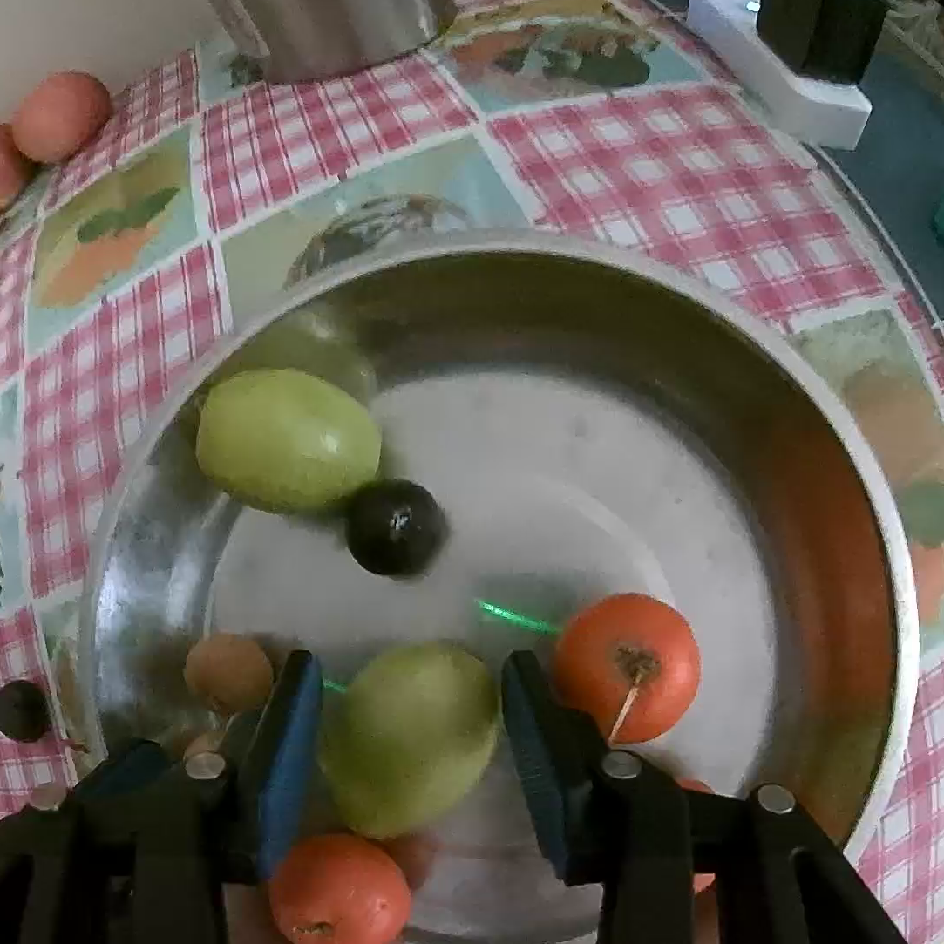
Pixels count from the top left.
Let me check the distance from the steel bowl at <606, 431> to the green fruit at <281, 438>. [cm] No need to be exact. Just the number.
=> 9
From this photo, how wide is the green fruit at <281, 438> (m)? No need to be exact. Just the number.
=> 0.05
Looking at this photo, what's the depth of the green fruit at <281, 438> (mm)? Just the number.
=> 130
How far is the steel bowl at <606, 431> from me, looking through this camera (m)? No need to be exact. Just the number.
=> 0.14
